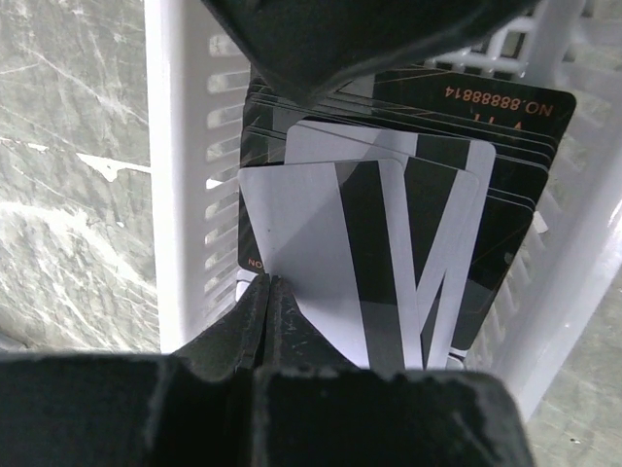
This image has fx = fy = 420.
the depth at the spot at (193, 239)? 0.125 m
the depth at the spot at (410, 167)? 0.119 m
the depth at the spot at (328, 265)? 0.140 m
